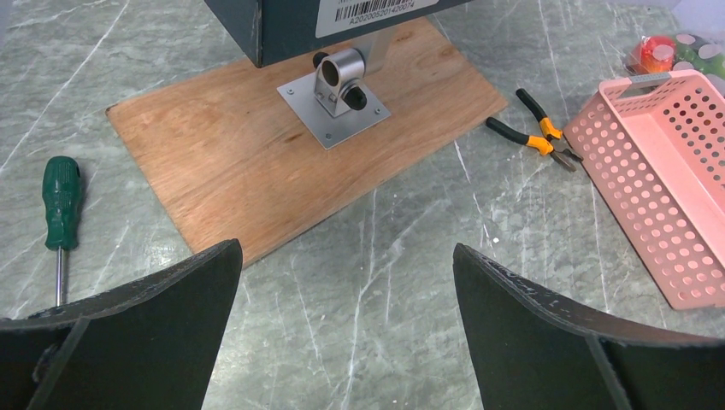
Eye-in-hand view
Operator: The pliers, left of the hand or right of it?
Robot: Right.
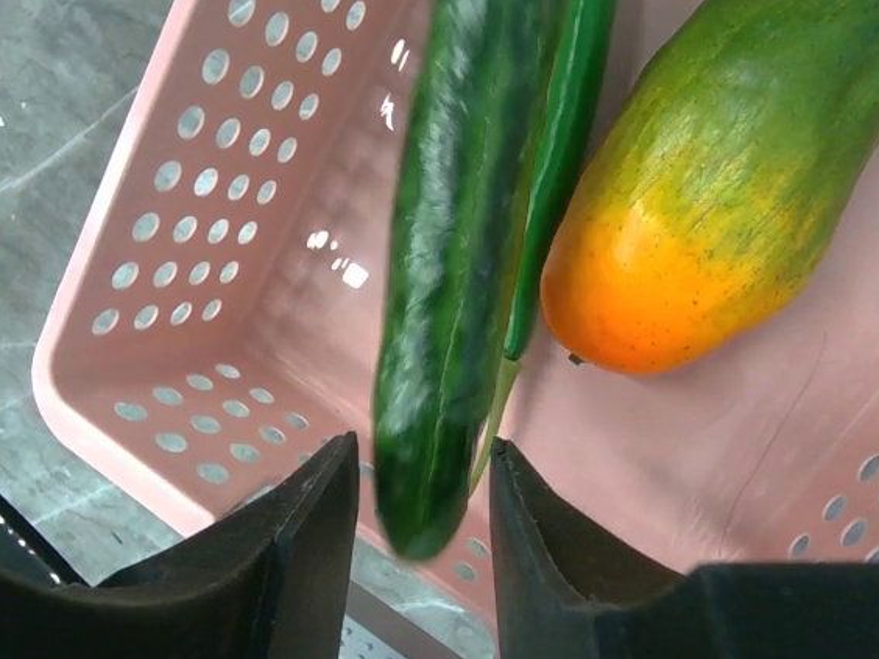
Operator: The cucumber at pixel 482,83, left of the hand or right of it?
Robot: Right.
